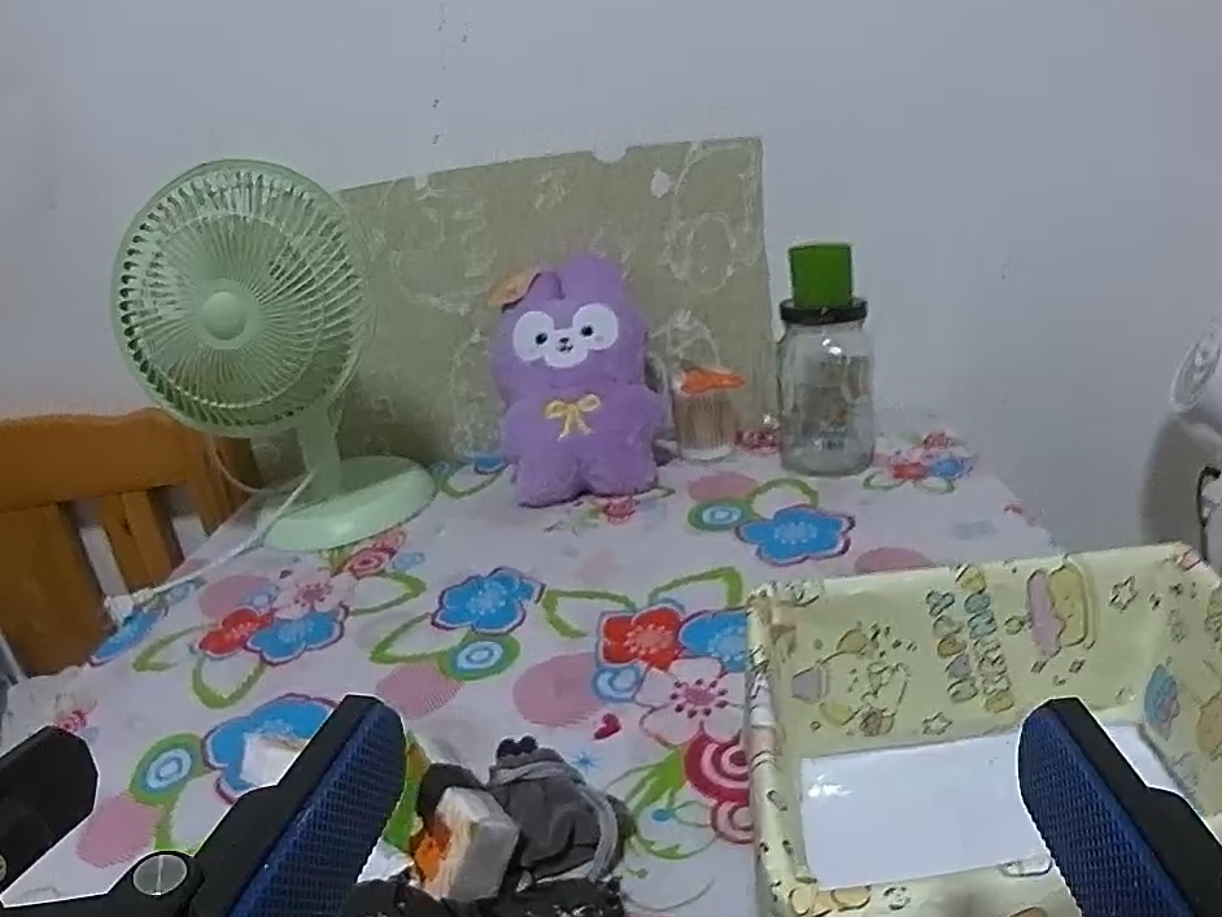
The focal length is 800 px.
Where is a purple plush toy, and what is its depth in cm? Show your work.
Position in the image: (568, 353)
Opposite edges: (499, 387), (642, 370)
Span in pixels = sqrt((642 - 499)**2 + (387 - 370)**2) = 144 px
True span ~ 12.3 cm
Distance = focal length * true span / span in pixels = 800 * 12.3 / 144 = 68.3 cm
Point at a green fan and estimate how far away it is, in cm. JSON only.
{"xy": [244, 265], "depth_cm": 48.6}
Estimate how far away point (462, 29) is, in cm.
62.9
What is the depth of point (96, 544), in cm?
77.1
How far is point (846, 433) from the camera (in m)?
0.64
